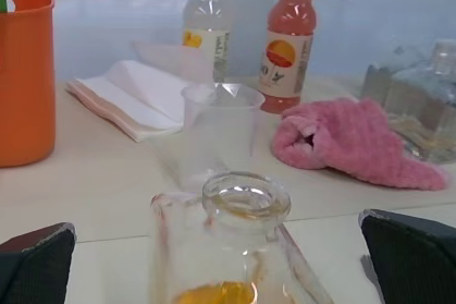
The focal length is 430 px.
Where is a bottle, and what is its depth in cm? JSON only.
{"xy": [293, 16], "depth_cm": 52.3}
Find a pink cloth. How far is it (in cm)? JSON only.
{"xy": [346, 136], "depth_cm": 45.2}
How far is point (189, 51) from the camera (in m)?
0.541
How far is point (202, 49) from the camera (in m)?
0.537
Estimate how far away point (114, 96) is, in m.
0.556
